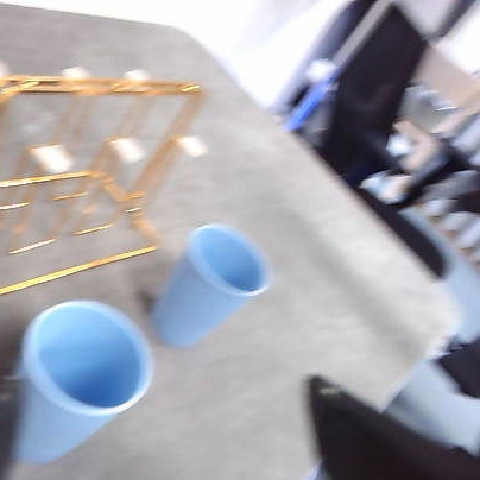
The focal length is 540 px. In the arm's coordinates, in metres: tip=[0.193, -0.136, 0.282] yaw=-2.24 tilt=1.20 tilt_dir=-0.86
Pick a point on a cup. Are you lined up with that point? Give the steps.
Cup: pixel (83, 367)
Where the gripper would land if lowered straight down: below the picture
Offset right in the picture ~ 0.038 m
Offset up in the picture ~ 0.170 m
Picture right, in the arm's axes = (cos(yaw), sin(yaw)) = (cos(-2.24), sin(-2.24)) = (-0.620, -0.784)
Picture up, in the arm's axes = (-sin(yaw), cos(yaw)) = (0.784, -0.620)
Move = offset right * picture right + offset up * picture up = 0.038 * (-0.620, -0.784) + 0.170 * (0.784, -0.620) = (0.110, -0.135) m
Goal = tip + move = (0.193, -0.136) + (0.110, -0.135) = (0.303, -0.271) m
Length of the move = sqrt(0.110**2 + (-0.135)**2) = 0.174 m
Lined up (within 0.02 m)? 0.174 >= 0.02, so no
